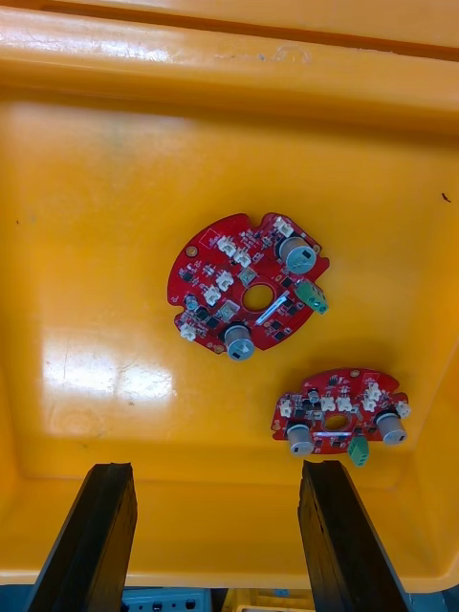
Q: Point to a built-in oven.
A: Not in the image.
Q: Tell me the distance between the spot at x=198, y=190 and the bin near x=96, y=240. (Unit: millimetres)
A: 64
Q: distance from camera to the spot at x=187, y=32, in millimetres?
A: 120
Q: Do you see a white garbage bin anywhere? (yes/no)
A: No.
